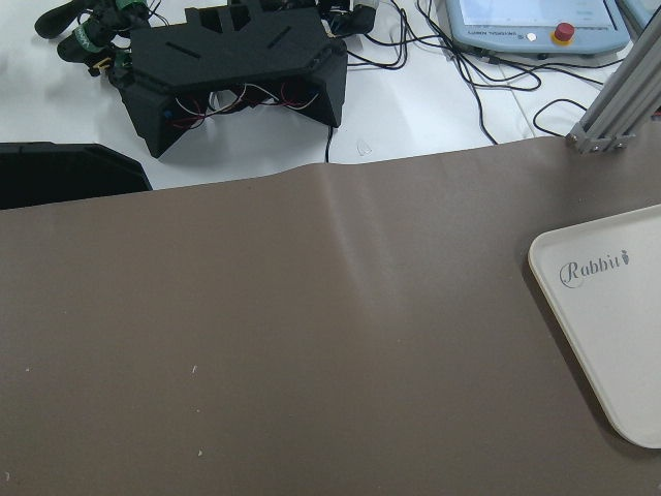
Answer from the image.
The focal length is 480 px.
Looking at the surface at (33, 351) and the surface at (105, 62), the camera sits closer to the surface at (33, 351).
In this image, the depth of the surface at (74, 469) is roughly 39 cm.
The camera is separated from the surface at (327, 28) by 76 cm.
